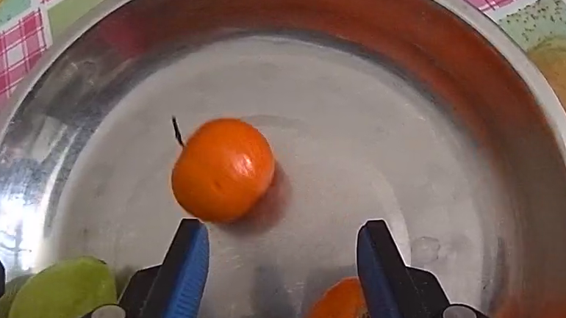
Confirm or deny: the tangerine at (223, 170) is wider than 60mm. no
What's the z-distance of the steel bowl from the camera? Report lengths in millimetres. 173
